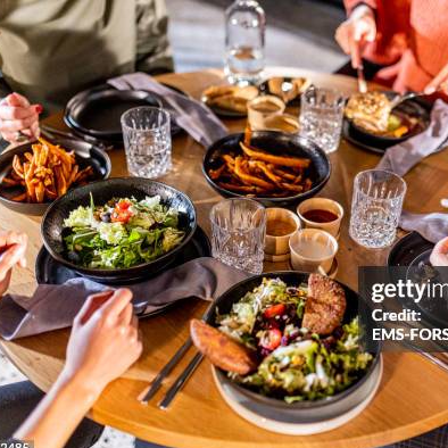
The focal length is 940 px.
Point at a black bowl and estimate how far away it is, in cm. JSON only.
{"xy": [307, 405], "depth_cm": 108.6}
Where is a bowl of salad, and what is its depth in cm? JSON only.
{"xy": [291, 351], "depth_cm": 112.6}
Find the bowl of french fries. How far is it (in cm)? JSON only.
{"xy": [266, 167], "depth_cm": 143.0}
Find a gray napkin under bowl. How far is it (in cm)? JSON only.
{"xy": [80, 288], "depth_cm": 122.8}
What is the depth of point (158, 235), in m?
1.289
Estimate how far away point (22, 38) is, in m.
1.654
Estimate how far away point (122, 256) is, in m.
1.253
